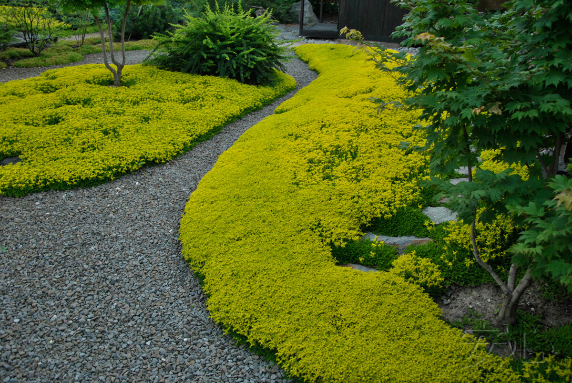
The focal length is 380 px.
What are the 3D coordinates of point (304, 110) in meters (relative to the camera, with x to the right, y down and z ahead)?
(0.41, -1.78, 8.41)

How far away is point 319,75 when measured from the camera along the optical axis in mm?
11875

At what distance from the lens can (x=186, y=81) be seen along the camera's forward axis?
1011 cm

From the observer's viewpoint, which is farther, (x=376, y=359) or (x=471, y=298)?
(x=471, y=298)

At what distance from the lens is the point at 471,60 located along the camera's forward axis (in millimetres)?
3090

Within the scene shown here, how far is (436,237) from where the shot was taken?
4848 millimetres

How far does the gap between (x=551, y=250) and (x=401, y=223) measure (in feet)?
8.34

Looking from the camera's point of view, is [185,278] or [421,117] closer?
[421,117]

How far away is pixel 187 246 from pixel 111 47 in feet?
22.2

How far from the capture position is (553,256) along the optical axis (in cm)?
288

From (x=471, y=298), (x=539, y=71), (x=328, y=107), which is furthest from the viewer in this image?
(x=328, y=107)

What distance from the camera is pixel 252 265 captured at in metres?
4.55

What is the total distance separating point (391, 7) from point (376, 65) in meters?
13.0

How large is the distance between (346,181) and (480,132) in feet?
8.85

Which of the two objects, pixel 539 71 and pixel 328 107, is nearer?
pixel 539 71

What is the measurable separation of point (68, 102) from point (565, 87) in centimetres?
940

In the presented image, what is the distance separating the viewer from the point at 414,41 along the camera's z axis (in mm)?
3068

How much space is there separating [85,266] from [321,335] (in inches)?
123

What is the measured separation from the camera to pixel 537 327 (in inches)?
146

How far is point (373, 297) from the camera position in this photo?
4.05 m

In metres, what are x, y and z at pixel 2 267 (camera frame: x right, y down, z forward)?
(-3.54, 0.95, 4.78)

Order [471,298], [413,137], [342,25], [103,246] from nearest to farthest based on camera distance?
[471,298], [103,246], [413,137], [342,25]

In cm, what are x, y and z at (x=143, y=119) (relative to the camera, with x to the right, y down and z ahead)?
(-304, -153, 819)
